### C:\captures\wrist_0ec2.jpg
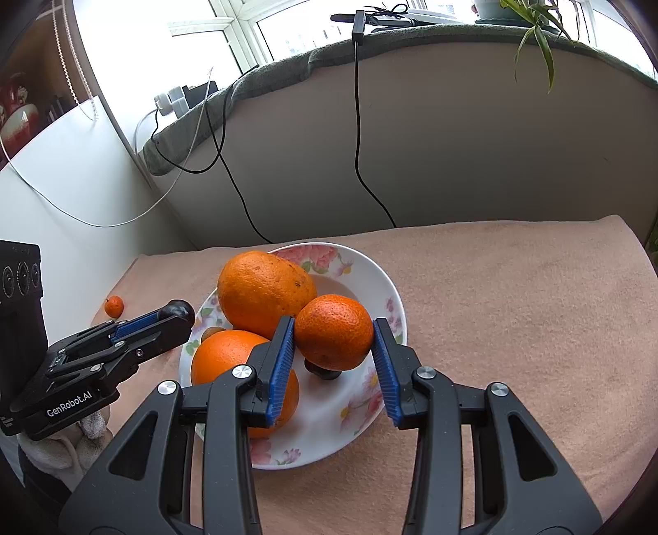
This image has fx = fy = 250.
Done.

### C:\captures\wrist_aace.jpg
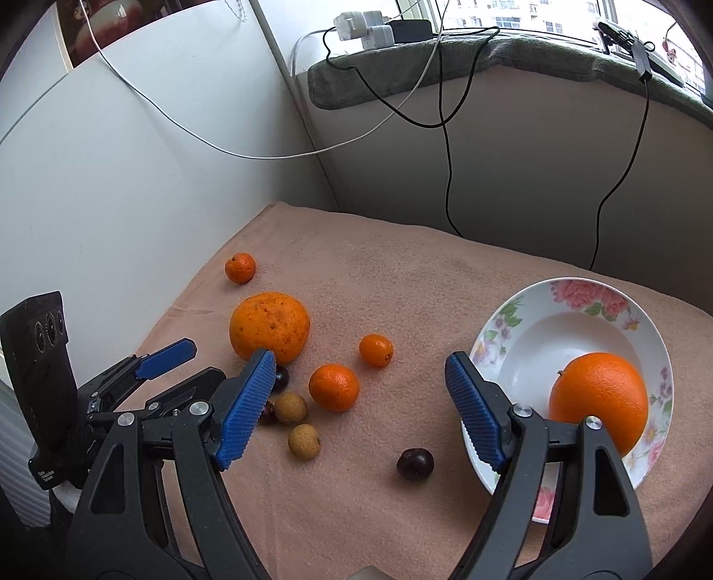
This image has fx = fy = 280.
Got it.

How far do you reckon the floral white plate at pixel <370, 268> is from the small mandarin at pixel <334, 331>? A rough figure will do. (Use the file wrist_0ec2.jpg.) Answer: 9 cm
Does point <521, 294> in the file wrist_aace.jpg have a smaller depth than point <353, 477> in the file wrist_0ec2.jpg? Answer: Nope
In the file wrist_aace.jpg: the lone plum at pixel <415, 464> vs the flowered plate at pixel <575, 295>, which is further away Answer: The flowered plate
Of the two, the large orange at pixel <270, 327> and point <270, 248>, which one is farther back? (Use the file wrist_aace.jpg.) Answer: Point <270, 248>
